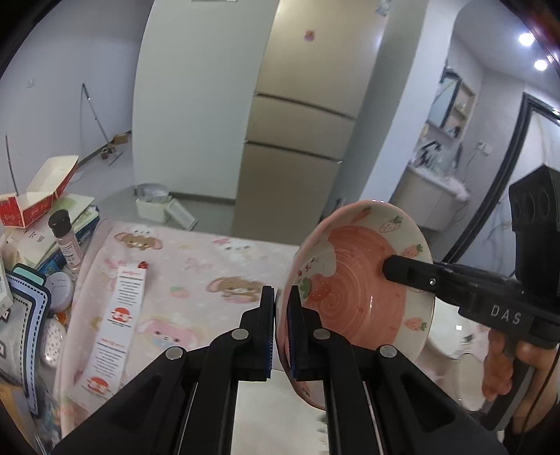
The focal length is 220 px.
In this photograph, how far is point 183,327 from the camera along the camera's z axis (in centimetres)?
25.1

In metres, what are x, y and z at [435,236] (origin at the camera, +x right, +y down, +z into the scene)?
(1.633, -0.002, 1.833)

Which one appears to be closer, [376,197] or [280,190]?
[280,190]

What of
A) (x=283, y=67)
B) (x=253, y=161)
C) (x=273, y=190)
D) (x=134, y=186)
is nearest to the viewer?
(x=283, y=67)

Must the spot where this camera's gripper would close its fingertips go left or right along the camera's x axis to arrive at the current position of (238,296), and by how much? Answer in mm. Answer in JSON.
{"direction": "left", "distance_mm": 62}

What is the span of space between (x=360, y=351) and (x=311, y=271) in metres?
0.077

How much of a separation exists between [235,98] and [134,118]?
824 mm

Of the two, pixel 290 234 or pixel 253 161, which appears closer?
pixel 253 161

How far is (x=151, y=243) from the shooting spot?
34.3cm

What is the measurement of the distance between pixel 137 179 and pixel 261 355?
1.990m

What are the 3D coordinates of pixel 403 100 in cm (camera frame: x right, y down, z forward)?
(70.9, -78.1, 89.9)

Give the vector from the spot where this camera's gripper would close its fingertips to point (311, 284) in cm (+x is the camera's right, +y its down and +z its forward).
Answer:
(2.3, -0.1, 1.8)

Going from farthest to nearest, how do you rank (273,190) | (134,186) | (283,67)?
(134,186) → (273,190) → (283,67)

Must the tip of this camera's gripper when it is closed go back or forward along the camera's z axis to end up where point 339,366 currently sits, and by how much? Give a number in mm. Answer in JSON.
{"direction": "back", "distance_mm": 70}

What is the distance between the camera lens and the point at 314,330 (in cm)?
8.2

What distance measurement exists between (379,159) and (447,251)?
134.2cm

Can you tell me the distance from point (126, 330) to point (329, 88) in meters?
1.117

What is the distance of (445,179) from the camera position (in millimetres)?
1430

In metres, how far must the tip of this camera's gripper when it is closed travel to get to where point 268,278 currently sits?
0.231

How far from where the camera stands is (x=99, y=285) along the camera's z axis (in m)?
0.233

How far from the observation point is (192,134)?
138.0 centimetres

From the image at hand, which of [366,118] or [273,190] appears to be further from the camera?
[366,118]

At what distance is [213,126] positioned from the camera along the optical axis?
4.485ft

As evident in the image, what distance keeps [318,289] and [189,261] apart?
0.260m

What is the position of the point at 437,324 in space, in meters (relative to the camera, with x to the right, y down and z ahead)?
(0.346, 0.194, 0.349)

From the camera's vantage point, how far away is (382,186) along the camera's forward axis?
1.279m

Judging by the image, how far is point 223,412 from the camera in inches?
1.68
